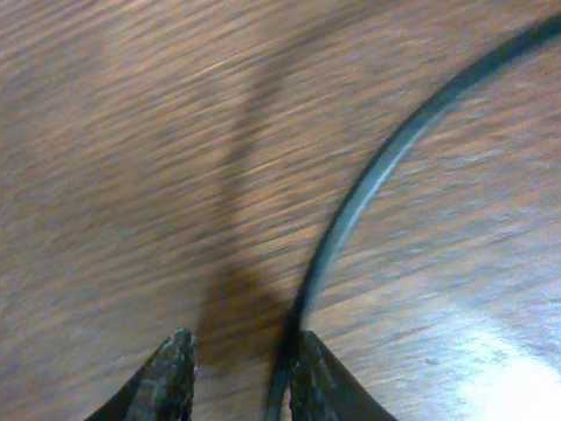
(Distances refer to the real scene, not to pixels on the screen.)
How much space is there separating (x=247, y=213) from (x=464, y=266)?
0.183 ft

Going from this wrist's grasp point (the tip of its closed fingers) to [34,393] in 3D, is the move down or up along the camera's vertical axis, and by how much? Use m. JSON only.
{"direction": "down", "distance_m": 0.018}

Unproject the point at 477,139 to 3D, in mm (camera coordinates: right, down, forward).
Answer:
(48, -17, 97)

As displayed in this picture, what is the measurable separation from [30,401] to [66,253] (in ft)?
0.147

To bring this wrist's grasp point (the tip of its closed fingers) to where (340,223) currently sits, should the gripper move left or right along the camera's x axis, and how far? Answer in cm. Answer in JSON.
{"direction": "right", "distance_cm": 2.4}

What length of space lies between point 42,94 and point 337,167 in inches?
3.25

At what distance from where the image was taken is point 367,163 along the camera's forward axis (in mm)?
98

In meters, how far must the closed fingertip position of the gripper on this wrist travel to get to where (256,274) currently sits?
0.019

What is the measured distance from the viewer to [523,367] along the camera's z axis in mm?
99

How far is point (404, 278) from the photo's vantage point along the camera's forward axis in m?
0.098

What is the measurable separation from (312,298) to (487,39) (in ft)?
0.252

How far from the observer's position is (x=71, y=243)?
0.328 ft

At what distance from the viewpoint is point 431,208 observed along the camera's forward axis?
98 mm

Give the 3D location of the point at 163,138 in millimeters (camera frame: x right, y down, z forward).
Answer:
(-31, -19, 98)

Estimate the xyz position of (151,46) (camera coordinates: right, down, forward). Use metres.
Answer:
(-0.034, -0.044, 0.097)

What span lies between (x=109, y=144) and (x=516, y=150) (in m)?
0.103

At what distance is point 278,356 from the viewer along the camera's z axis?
10.0cm

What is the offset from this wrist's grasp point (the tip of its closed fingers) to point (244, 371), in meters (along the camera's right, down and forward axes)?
(-0.001, 0.008, 0.006)

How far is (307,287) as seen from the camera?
99 millimetres

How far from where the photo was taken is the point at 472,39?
96 millimetres

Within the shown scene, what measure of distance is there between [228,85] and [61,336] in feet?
0.273

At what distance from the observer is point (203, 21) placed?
97 millimetres
